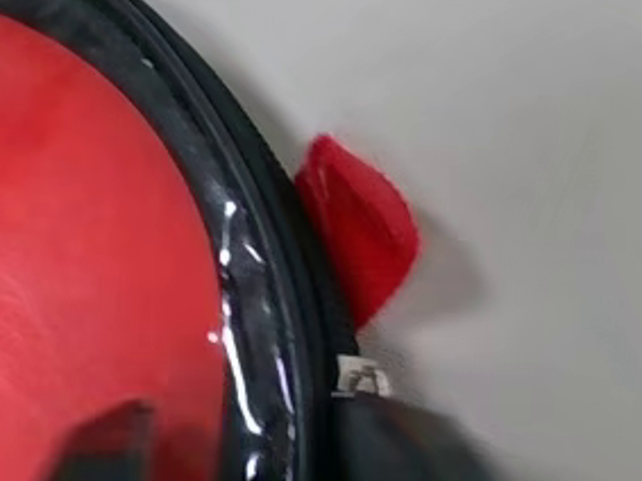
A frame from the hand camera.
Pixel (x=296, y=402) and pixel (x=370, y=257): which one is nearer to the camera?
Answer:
pixel (x=296, y=402)
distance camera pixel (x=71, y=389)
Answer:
10.6 centimeters
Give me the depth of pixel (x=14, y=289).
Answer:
11.5 centimeters
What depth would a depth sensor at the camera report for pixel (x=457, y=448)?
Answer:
8.5 centimeters
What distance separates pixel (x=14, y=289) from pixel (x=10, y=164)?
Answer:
1.8 centimeters
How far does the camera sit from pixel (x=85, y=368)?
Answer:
10.7 centimeters
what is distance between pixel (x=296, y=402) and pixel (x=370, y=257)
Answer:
2.9 centimeters
